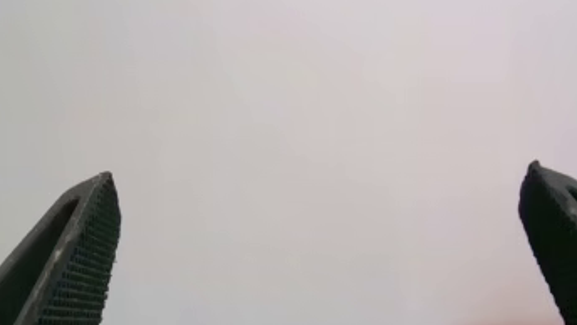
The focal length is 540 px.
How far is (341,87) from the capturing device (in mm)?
538

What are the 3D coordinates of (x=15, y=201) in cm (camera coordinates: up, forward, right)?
(-3.9, 53.0, -27.2)

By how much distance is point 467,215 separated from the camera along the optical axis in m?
0.550

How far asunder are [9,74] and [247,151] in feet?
0.793

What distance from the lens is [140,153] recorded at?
53.3 centimetres

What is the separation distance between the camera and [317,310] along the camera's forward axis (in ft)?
1.801

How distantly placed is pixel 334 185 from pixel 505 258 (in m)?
0.193

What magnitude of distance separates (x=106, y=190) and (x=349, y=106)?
1.451 ft

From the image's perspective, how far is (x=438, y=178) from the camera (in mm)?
546

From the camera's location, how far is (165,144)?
533mm

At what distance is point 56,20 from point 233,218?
255mm

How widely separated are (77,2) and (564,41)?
1.547 feet

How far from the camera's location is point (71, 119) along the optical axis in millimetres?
529

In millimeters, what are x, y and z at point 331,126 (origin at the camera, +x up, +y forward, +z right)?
(34, 539, 42)

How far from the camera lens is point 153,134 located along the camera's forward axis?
532 millimetres

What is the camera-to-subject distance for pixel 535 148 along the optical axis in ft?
1.799

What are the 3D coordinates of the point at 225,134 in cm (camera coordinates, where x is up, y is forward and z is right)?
(2.6, 53.5, -6.2)

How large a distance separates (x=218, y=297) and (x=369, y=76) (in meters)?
0.267
